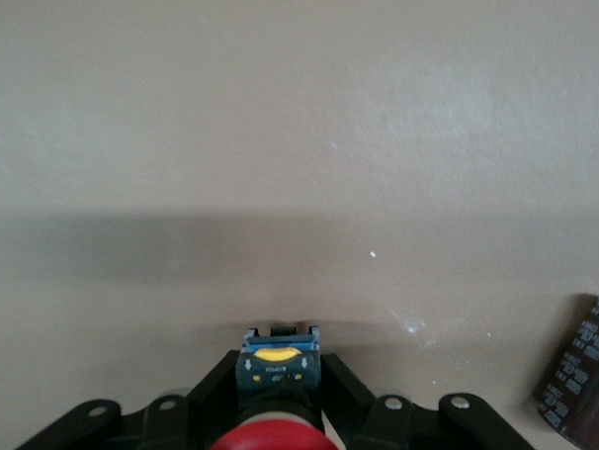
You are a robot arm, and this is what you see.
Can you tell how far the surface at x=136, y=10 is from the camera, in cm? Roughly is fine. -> 16 cm
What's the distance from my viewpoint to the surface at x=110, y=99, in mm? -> 164 mm
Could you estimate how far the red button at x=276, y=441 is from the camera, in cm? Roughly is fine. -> 10 cm
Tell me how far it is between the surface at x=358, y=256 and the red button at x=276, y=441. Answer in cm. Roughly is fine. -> 9 cm
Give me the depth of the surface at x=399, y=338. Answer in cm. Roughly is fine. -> 17 cm
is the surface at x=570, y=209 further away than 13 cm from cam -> yep
